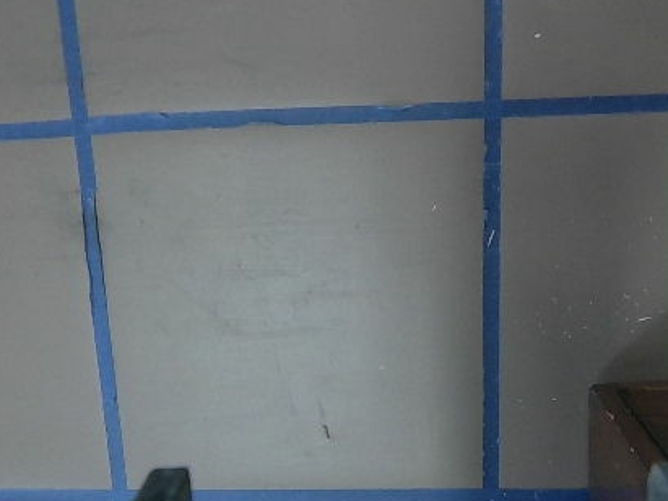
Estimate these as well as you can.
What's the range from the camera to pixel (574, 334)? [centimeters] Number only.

43.8

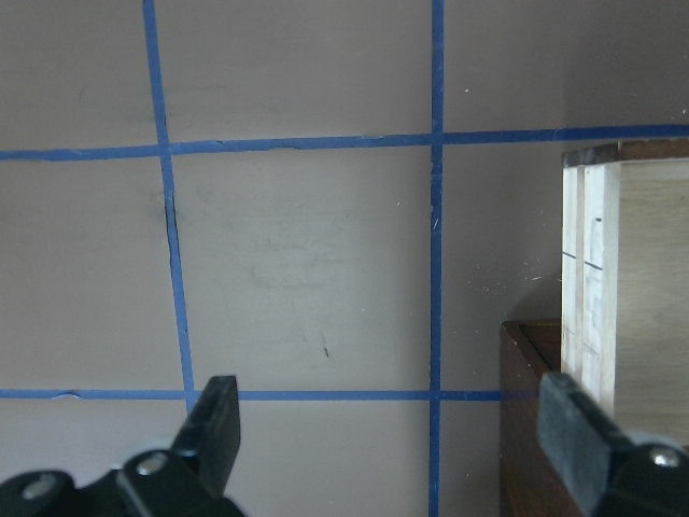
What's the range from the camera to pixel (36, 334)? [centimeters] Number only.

48.3

